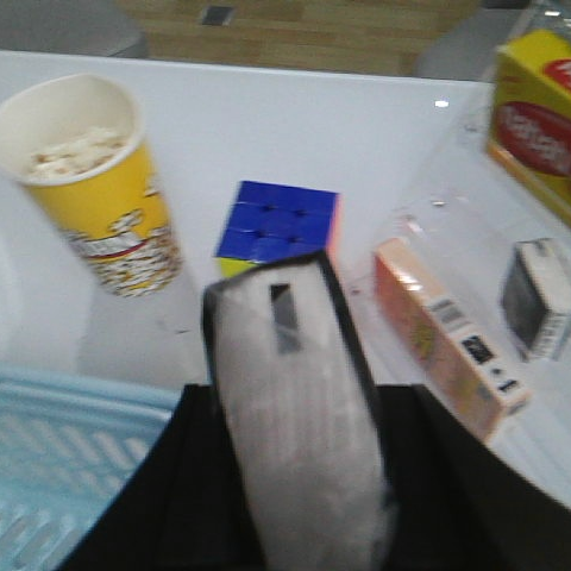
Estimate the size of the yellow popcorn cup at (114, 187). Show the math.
Real size ≈ 20.1 cm
Edges: (26, 89), (181, 263)
Size in the image = √((181 − 26)² + (263 − 89)²) = 233 px
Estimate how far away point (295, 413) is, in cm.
8.9
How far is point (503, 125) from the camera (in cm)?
40.1
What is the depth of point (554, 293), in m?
0.368
